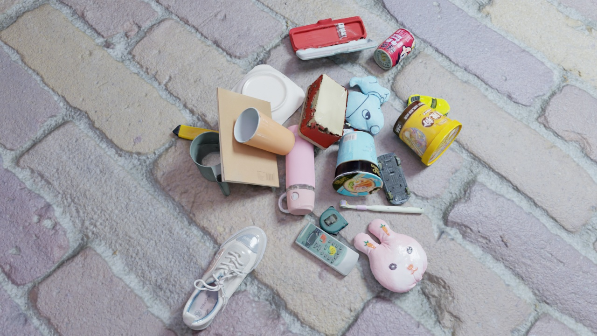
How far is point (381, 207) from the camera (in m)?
0.949
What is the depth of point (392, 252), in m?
0.880
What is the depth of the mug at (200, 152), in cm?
94.3
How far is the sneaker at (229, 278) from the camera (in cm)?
86.6
